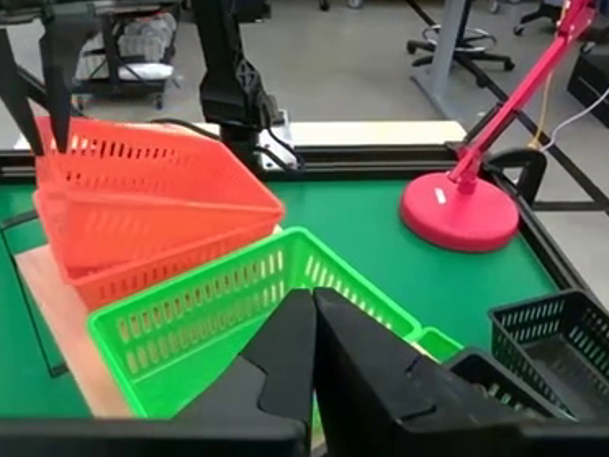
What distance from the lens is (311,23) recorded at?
3.939m

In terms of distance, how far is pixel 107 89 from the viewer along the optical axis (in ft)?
8.762

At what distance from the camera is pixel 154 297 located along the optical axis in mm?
302

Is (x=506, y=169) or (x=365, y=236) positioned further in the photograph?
(x=506, y=169)

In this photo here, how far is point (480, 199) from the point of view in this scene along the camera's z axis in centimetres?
71.2

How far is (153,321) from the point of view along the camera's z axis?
307mm

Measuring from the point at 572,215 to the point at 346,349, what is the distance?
95.44 inches

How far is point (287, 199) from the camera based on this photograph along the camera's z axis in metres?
0.736

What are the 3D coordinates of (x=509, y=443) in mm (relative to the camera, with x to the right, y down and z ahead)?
(14, 15, 39)

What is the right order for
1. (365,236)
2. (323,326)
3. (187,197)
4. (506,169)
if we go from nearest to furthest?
(323,326), (187,197), (365,236), (506,169)

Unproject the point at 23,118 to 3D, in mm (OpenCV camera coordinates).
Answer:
(-161, -63, 289)

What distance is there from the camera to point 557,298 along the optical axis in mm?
542

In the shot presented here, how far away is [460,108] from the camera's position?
113.31 inches

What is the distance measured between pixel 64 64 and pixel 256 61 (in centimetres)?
314.5

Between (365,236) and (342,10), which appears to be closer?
(365,236)

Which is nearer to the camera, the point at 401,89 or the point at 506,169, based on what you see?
the point at 506,169

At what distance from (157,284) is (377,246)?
384mm

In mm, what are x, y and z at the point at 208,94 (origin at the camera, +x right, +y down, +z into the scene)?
(-124, -173, 669)

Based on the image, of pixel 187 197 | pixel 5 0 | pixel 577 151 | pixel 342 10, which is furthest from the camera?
pixel 342 10

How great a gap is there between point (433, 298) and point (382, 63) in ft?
9.855

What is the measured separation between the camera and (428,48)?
3.455 meters

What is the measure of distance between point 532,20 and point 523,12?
0.209 m

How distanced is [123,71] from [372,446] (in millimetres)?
2911
